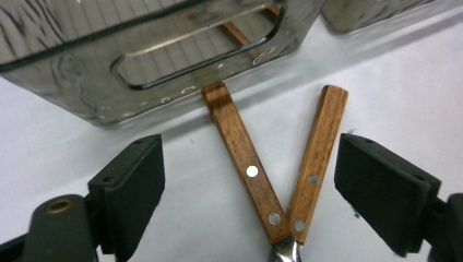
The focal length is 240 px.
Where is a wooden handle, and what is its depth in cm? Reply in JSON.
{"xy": [216, 95], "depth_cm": 14.8}
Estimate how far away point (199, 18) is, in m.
0.093
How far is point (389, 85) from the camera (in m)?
0.167
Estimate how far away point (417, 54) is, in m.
0.174
